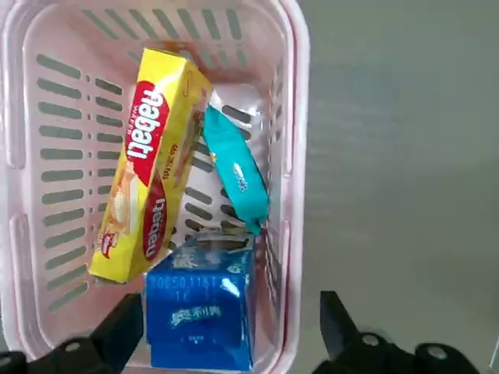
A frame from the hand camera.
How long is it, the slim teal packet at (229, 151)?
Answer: 124 millimetres
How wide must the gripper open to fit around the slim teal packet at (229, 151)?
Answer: 36 millimetres
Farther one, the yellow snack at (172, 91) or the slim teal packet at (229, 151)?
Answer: The slim teal packet
